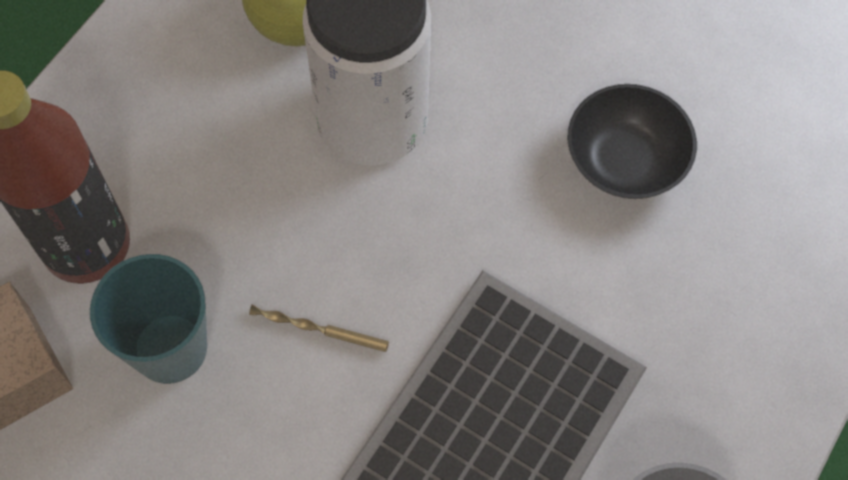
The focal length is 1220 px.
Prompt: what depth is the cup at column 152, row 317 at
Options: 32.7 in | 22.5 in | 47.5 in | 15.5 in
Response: 32.7 in

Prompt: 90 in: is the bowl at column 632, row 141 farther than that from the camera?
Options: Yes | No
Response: No

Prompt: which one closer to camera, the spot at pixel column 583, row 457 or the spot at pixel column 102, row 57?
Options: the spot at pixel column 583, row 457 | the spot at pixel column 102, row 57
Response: the spot at pixel column 583, row 457

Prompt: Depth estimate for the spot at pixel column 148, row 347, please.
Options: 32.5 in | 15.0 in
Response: 32.5 in

